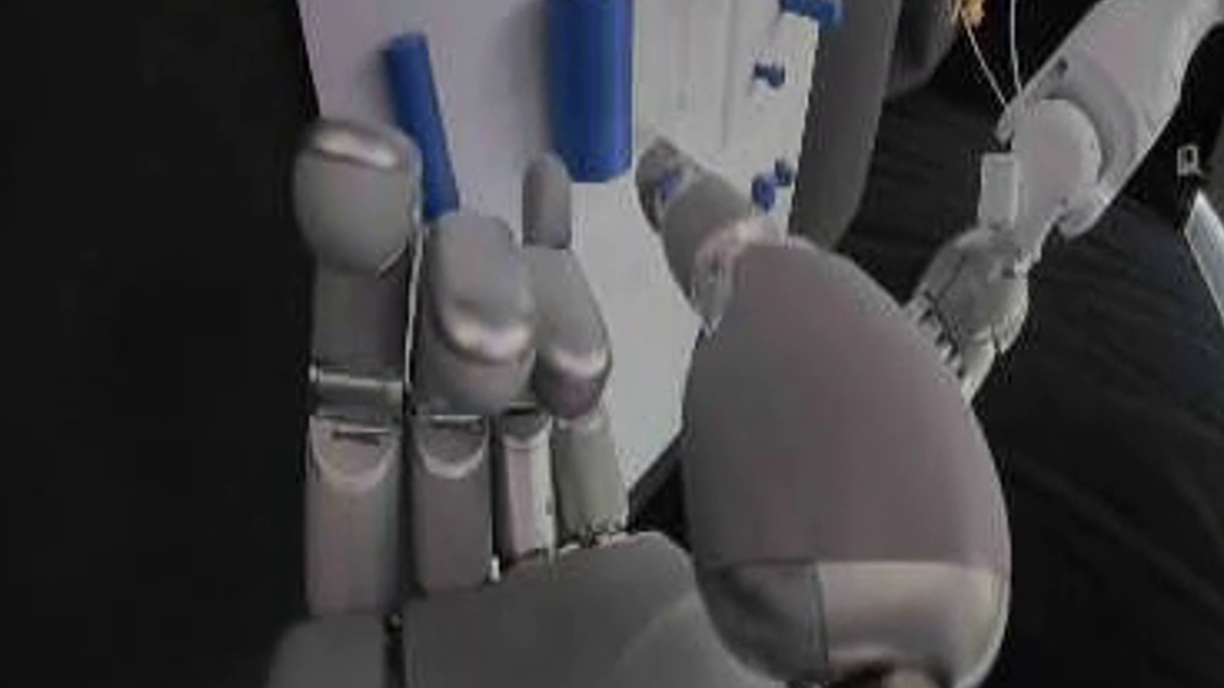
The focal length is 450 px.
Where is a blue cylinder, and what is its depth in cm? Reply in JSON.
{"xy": [590, 24], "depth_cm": 14.2}
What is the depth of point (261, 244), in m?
0.111
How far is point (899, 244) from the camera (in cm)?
130.2
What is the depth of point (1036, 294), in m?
1.127
